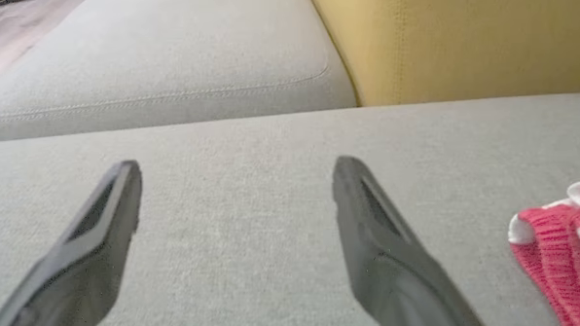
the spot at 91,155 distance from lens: 16.3 inches
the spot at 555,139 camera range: 15.3 inches
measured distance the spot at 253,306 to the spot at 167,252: 2.7 inches
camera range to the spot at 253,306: 10.1 inches
